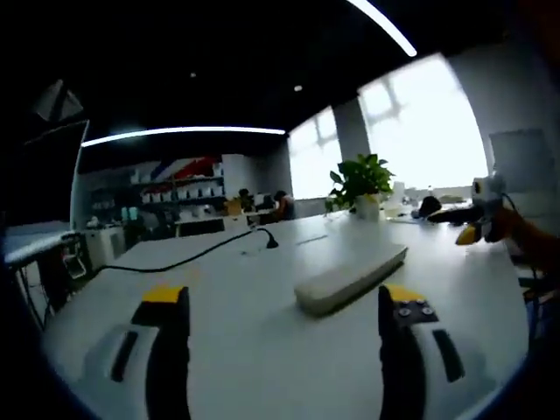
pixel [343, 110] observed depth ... 3.0 m
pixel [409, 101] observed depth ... 1.8 m
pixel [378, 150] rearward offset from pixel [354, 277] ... 2.3 m
